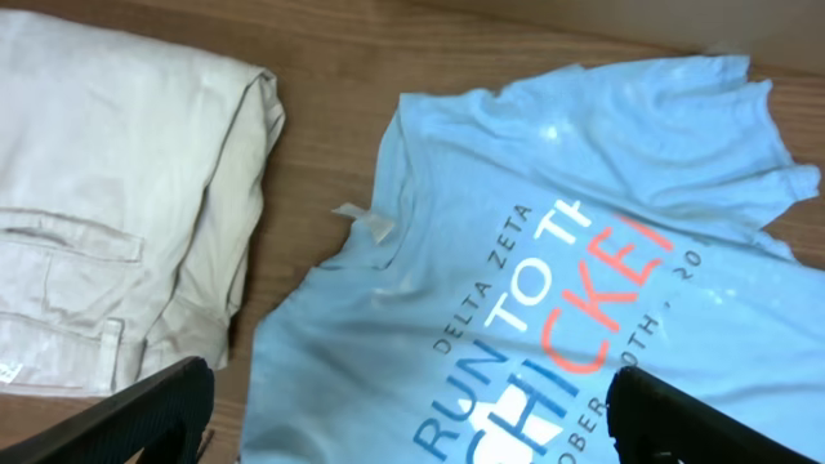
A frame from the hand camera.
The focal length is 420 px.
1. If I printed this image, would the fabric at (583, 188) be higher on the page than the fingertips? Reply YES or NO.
YES.
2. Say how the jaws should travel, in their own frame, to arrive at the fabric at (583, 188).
Right by 0.147 meters, then down by 0.053 meters, then forward by 0.272 meters.
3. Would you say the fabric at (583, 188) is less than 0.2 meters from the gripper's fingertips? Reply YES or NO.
NO.
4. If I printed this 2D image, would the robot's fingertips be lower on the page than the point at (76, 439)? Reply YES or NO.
NO.
